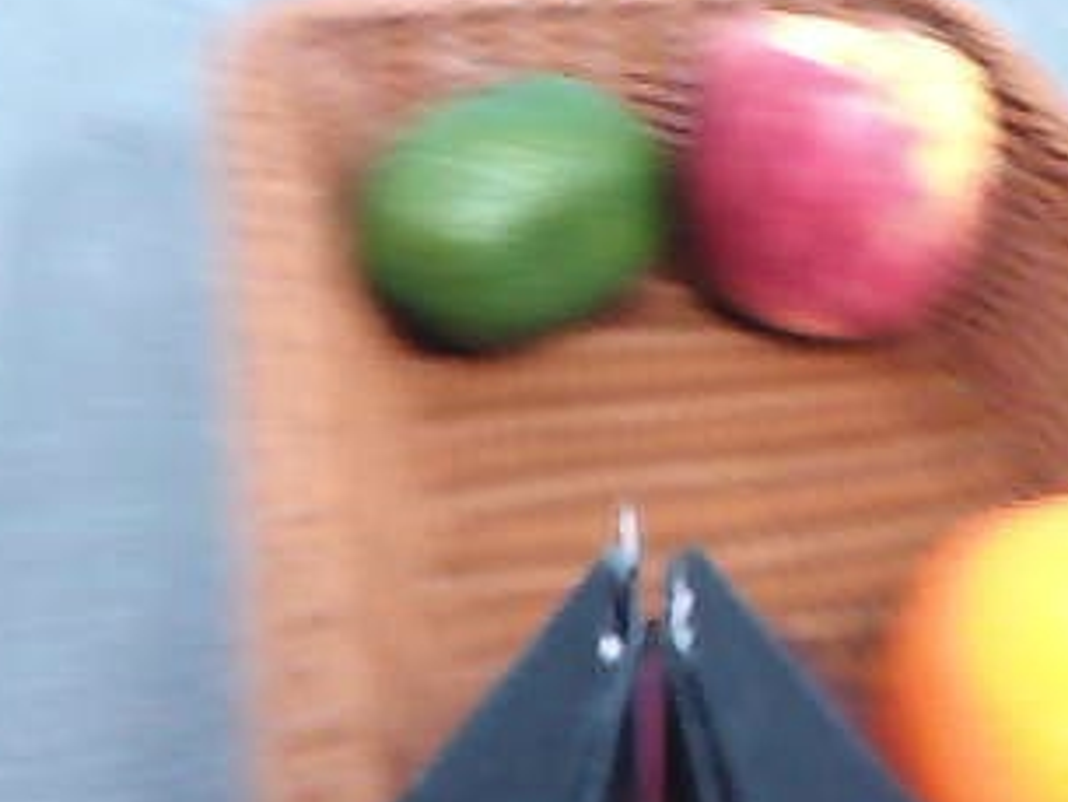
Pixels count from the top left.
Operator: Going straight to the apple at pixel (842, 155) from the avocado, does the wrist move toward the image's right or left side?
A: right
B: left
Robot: A
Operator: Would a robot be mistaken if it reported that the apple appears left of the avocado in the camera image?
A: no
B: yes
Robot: B
